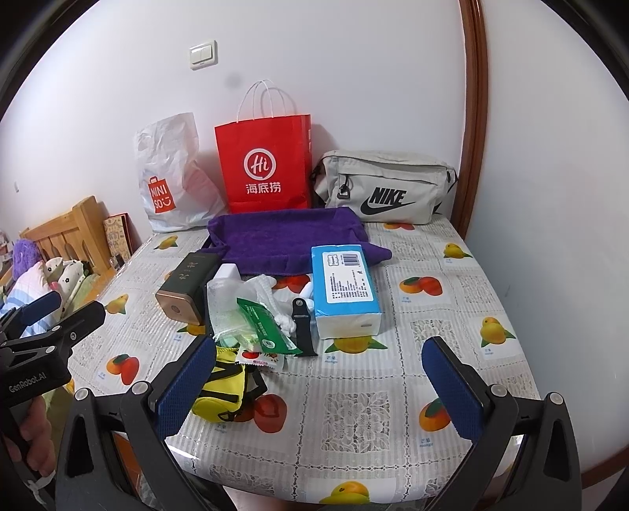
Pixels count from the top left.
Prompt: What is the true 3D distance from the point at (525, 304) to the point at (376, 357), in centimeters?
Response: about 42.9 centimetres

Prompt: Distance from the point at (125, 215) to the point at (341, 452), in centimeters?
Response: about 108.1 centimetres

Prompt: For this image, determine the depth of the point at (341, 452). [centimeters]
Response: about 21.0 centimetres

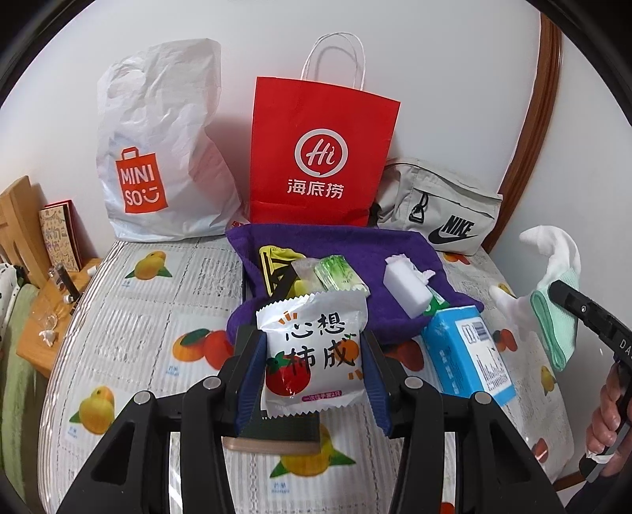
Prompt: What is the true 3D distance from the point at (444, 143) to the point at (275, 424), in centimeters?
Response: about 64.1 centimetres

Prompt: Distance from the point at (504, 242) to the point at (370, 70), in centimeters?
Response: about 64.4 centimetres

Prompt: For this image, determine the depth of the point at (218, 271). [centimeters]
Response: about 35.1 centimetres

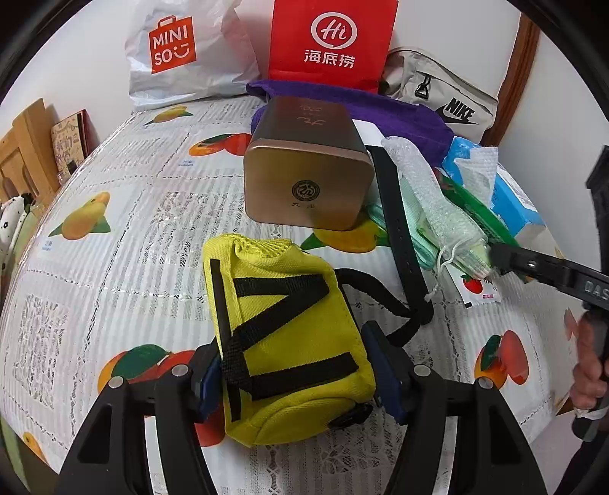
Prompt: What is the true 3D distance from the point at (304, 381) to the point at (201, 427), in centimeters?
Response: about 6.3 centimetres

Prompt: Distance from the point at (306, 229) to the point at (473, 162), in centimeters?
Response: about 16.4 centimetres

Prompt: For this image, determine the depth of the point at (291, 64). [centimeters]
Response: about 32.6 centimetres

